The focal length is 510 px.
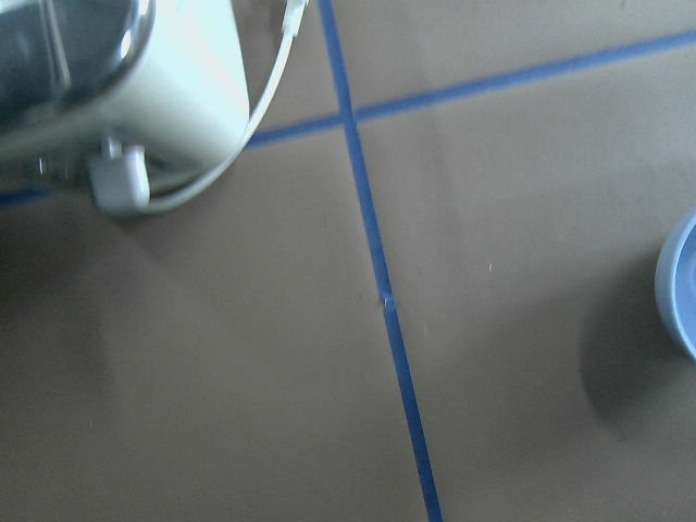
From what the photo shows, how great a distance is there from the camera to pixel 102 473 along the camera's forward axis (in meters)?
0.37

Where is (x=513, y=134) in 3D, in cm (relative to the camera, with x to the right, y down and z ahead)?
(11.5, -9.0, 35.2)

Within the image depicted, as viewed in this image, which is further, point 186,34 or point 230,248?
point 230,248

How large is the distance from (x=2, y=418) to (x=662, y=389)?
18.59 inches

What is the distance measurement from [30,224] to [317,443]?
26.1cm

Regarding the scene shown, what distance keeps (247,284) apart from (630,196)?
0.27m

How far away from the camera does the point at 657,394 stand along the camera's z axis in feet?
1.14

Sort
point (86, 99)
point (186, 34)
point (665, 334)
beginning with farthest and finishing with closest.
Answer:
1. point (665, 334)
2. point (186, 34)
3. point (86, 99)

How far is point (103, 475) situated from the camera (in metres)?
0.37

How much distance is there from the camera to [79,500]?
14.45 inches

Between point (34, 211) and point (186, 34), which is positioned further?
point (34, 211)

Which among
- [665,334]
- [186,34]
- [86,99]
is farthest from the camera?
[665,334]

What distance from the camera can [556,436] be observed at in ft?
1.15

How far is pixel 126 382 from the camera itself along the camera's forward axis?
1.200 ft

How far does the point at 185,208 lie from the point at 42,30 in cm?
18.6

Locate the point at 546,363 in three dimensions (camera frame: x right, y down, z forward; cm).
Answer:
(13.8, 6.9, 35.2)

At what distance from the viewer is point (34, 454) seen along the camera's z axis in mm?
369

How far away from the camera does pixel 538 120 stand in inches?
13.83

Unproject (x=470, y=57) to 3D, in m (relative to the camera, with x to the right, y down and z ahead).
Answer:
(0.085, -0.145, 0.353)

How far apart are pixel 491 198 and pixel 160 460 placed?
0.30m

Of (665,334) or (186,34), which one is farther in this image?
(665,334)

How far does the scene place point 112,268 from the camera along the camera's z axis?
366mm

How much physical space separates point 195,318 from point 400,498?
194mm
